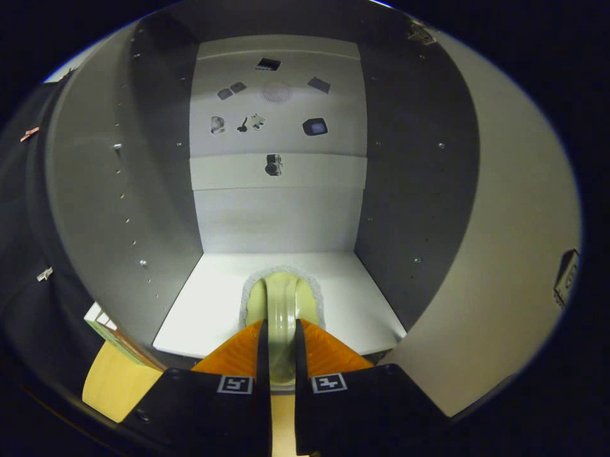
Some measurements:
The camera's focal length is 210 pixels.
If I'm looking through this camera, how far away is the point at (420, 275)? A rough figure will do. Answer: 223 millimetres
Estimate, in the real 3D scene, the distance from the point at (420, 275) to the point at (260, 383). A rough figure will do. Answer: 229 millimetres
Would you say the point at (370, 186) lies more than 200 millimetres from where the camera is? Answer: yes
